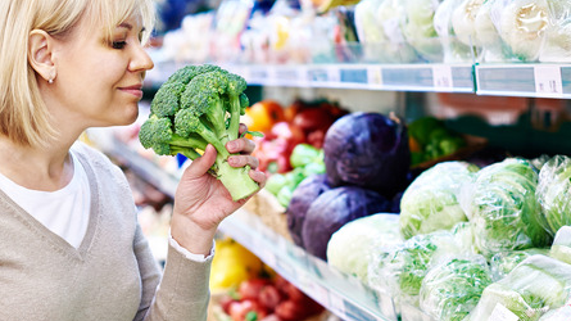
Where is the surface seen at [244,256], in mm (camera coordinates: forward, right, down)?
(3351, -172, 399)

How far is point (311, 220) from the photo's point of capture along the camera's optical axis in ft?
7.14

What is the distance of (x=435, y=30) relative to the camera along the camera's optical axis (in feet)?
5.95

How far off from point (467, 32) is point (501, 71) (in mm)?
261

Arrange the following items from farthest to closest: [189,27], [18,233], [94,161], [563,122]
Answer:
1. [189,27]
2. [563,122]
3. [94,161]
4. [18,233]

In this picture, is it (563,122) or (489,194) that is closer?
(489,194)

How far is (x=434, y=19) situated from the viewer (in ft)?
5.91

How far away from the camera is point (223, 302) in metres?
3.08

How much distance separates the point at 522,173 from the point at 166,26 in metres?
3.75

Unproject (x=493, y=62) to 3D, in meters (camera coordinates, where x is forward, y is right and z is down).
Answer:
(1.47, 0.37, -0.17)

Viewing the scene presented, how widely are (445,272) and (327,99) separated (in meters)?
2.05

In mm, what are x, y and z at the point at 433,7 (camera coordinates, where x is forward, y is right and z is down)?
(1840, 328, -342)

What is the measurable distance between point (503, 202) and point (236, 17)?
202 cm

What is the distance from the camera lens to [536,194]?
1.57 meters

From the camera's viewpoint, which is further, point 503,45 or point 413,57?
point 413,57

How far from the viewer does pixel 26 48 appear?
1.38 m

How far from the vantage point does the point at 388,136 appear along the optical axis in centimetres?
221

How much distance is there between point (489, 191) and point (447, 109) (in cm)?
123

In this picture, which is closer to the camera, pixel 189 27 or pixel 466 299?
pixel 466 299

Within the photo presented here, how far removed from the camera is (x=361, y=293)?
5.82 feet

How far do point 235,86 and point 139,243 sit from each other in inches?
16.6

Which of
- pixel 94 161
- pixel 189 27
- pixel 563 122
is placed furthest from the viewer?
pixel 189 27

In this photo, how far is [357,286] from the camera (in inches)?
71.9
